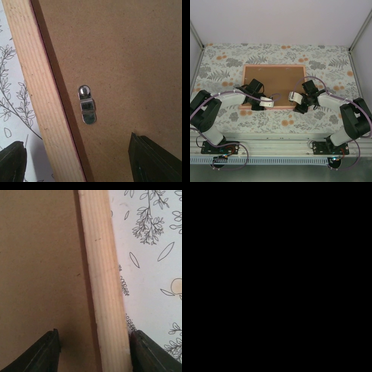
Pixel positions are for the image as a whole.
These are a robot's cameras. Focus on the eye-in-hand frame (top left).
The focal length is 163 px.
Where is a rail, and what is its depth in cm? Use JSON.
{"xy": [38, 87], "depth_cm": 9.5}
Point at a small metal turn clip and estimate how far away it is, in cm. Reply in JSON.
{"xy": [86, 106], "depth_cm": 10.6}
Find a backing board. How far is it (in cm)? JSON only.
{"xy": [148, 57], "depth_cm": 10.9}
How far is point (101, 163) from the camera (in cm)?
10.4
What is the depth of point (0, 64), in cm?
11.0
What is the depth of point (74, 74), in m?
0.11
